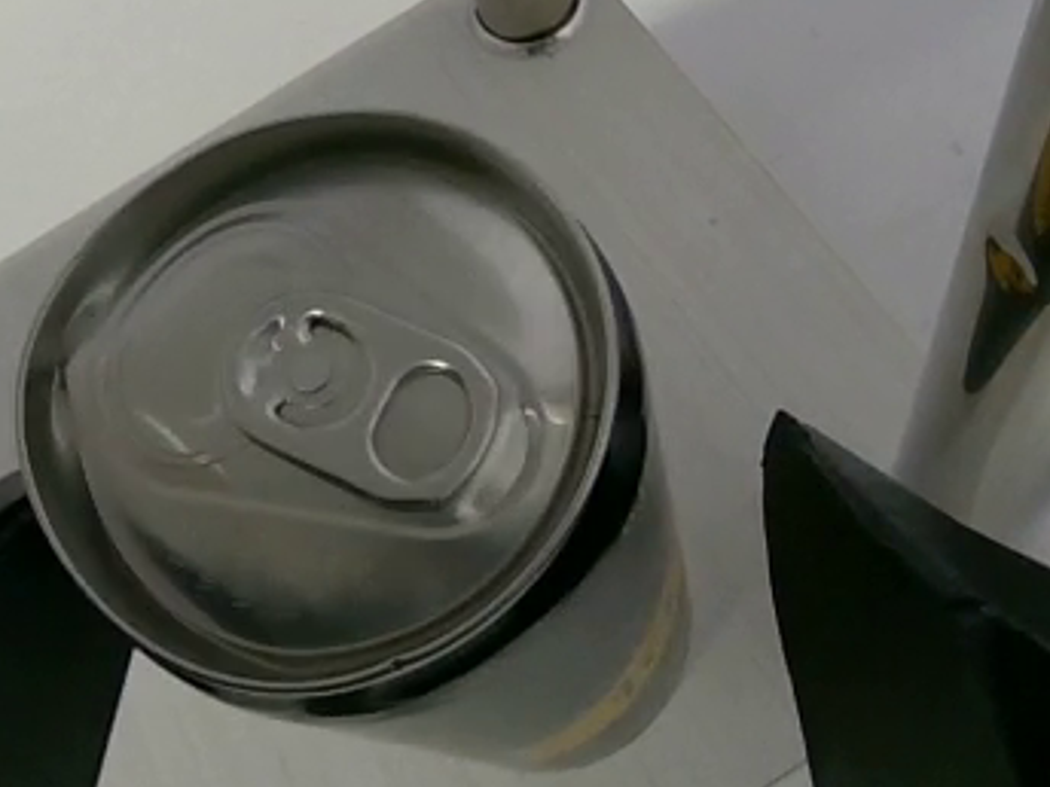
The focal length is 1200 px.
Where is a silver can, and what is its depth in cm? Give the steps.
Pixel: (343, 456)
Opposite edges: (39, 517), (645, 402)
Size in pixels = √((645 - 39)² + (517 - 402)²) = 617 px
True size ≈ 5.6 cm
Depth = focal length · true size / size in pixels = 1200 · 5.6 / 617 = 10.9 cm
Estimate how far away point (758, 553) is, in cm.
23.3
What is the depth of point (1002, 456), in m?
0.156
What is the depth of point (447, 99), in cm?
29.0
